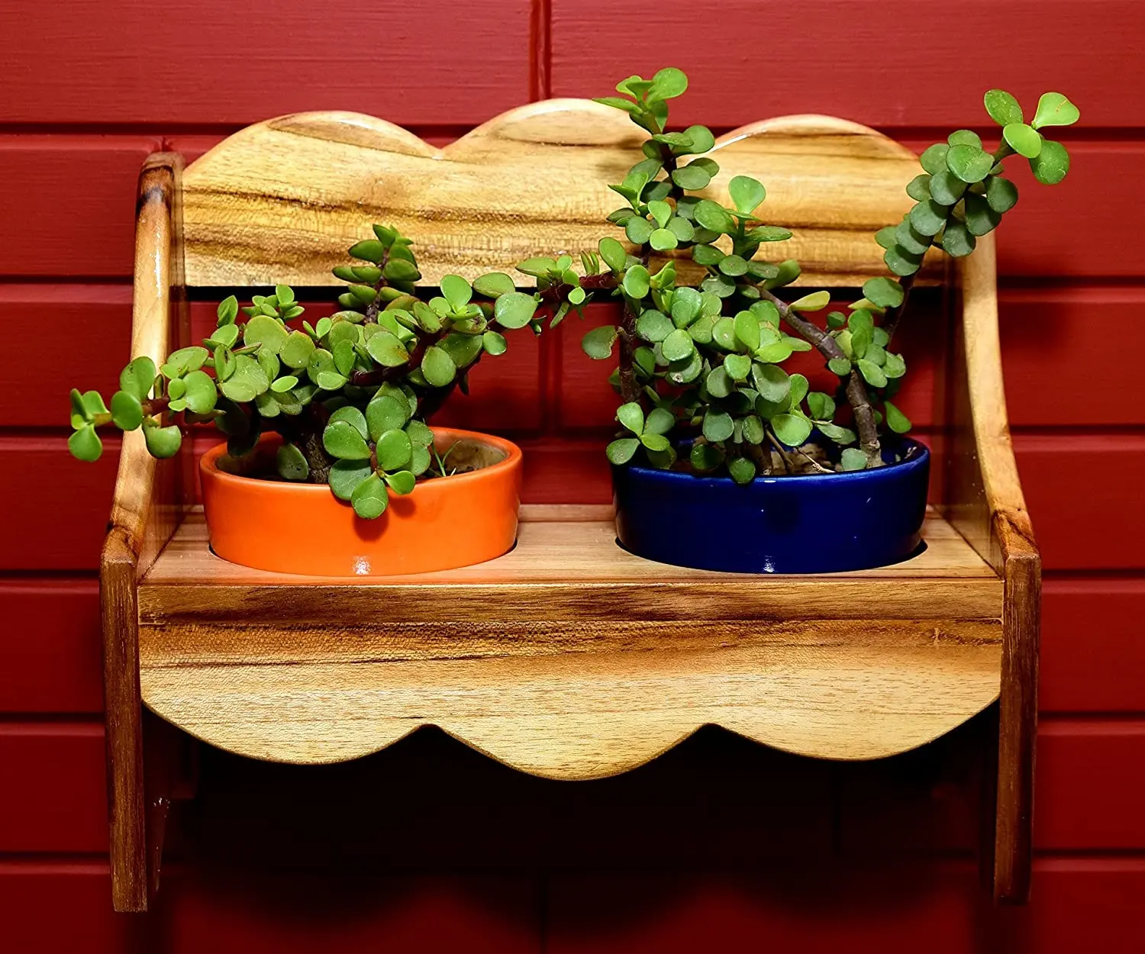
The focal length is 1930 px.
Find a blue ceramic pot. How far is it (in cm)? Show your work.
Pixel: (775, 517)
Edges: (617, 523), (924, 512)
Size in pixels = √((924 - 617)² + (523 - 512)²) = 307 px
Actual size ≈ 12.2 cm
Depth = focal length × actual size / size in pixels = 1930 × 12.2 / 307 = 76.7 cm
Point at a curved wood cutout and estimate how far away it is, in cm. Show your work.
Pixel: (572, 652)
Edges: (146, 652), (998, 652)
Size in pixels = 998 - 146 = 852 px
Actual size ≈ 33.1 cm
Depth = focal length × actual size / size in pixels = 1930 × 33.1 / 852 = 75.0 cm
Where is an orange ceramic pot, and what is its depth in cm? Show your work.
Pixel: (355, 539)
Edges: (208, 526), (515, 510)
Size in pixels = √((515 - 208)² + (526 - 510)²) = 307 px
Actual size ≈ 12.1 cm
Depth = focal length × actual size / size in pixels = 1930 × 12.1 / 307 = 76.1 cm
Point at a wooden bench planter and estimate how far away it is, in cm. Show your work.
Pixel: (568, 581)
Edges: (128, 450), (1035, 574)
Size in pixels = √((1035 - 128)² + (574 - 450)²) = 915 px
Actual size ≈ 35.8 cm
Depth = focal length × actual size / size in pixels = 1930 × 35.8 / 915 = 75.5 cm
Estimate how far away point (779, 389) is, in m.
0.740
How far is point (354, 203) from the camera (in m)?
0.848
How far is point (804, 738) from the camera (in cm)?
75.8
